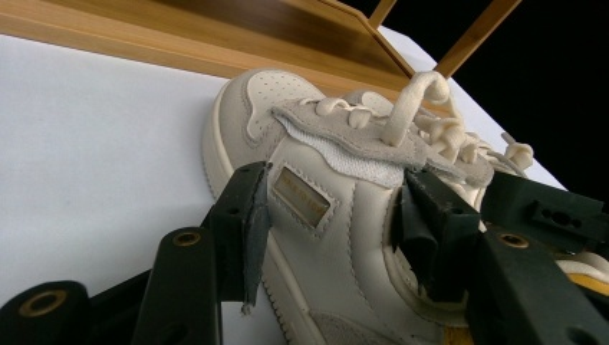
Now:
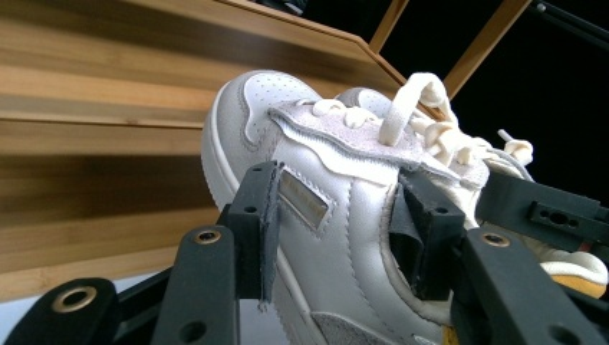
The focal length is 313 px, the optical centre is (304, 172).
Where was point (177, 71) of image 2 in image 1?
out of view
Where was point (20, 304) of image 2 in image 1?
out of view
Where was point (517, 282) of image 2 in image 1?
on the gripper
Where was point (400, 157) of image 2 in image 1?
moved
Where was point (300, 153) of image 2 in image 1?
moved
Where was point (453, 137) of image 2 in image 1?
moved
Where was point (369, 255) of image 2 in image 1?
moved
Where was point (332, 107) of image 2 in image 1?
moved
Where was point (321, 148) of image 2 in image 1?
moved
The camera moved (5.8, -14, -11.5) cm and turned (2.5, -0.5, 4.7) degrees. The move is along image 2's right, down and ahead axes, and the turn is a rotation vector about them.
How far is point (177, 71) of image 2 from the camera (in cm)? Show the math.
In image 1: out of view, so can't triangulate
Depth ≈ 20.7 cm
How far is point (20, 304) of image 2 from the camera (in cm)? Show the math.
In image 1: out of view, so can't triangulate
Depth ≈ 23.6 cm
